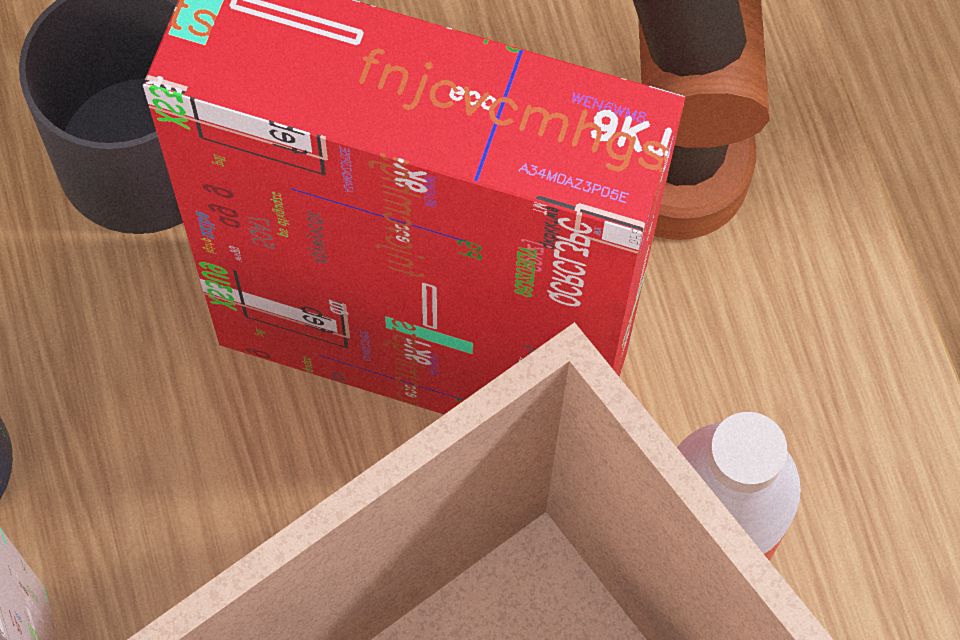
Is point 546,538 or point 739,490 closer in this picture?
point 739,490

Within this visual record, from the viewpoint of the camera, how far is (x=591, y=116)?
0.797 metres

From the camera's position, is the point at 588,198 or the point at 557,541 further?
the point at 557,541

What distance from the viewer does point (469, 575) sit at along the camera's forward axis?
1.024 meters

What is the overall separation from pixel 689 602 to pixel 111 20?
40.4cm

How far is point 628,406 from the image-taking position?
0.826 metres

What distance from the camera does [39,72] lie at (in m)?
1.035

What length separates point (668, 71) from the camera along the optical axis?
95.5cm

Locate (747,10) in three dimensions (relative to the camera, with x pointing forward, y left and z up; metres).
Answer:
(0.967, -0.120, 0.138)

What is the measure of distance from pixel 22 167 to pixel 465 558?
308mm

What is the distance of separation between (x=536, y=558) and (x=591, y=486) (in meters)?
0.113

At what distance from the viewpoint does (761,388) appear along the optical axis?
1062mm

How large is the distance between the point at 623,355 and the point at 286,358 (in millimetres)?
164

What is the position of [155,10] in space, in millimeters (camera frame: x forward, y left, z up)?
(1037, 156, 148)

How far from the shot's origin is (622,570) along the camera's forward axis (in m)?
0.970

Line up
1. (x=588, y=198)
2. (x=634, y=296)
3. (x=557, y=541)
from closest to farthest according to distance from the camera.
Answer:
1. (x=588, y=198)
2. (x=634, y=296)
3. (x=557, y=541)

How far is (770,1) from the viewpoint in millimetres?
1137
